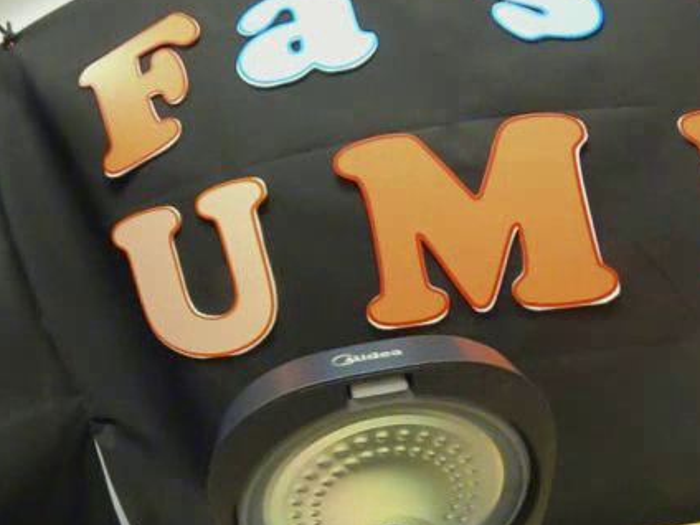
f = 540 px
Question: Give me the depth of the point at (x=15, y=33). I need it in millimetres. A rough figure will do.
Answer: 1046 millimetres.

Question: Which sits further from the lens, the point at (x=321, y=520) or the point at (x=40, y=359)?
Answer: The point at (x=40, y=359).

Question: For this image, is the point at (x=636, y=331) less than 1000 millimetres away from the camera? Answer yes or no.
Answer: Yes.

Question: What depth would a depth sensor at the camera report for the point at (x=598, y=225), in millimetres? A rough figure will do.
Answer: 687 millimetres.

